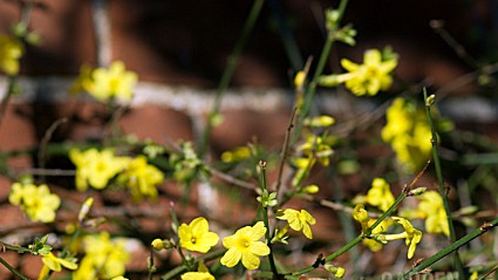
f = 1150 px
[request] Teleop here, how wide is the winter jasmine flower at x=245, y=246 so I can set the jaws? I need it in millimetres.
[reply] 23 millimetres
